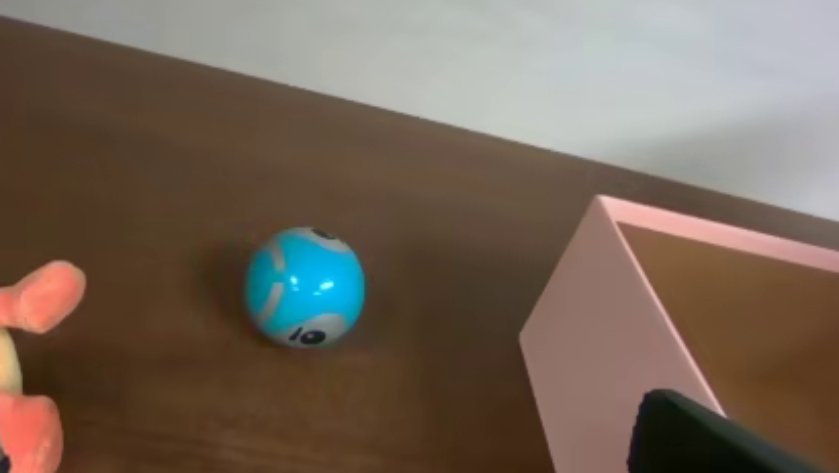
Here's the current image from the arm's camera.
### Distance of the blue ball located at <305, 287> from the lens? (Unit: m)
Roughly 0.310 m.

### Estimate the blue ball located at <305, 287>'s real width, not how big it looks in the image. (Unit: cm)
Just about 5.7 cm.

